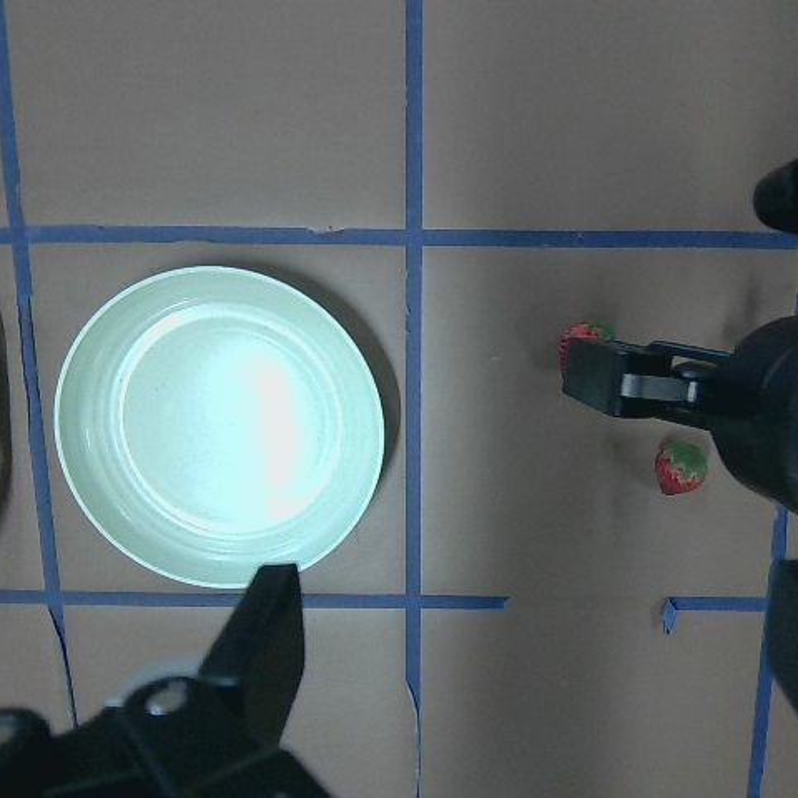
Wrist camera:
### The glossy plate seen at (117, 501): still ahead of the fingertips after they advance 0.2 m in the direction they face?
Yes

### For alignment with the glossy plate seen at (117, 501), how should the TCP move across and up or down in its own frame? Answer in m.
Go 0.245 m left and 0.095 m down.

